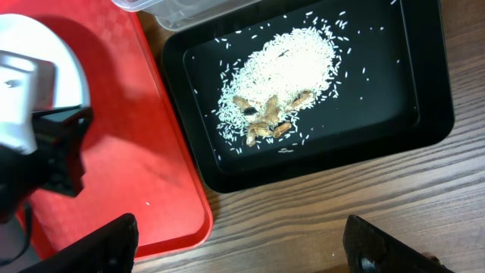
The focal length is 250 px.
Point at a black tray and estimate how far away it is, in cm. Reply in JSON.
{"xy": [398, 120], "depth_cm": 28.3}
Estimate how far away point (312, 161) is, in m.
0.301
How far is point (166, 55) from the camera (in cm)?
26.6
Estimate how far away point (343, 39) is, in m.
0.269
